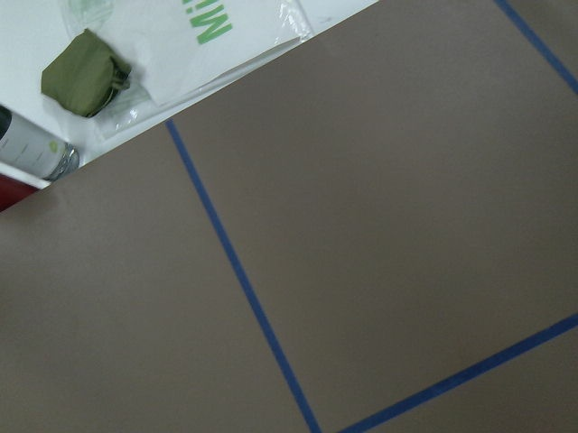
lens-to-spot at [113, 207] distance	49 centimeters
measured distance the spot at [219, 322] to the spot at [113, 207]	19 centimeters
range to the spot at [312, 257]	44 centimeters
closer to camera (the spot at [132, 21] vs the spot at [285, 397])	the spot at [285, 397]
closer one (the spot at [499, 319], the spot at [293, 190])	the spot at [499, 319]
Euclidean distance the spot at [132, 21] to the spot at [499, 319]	66 centimeters
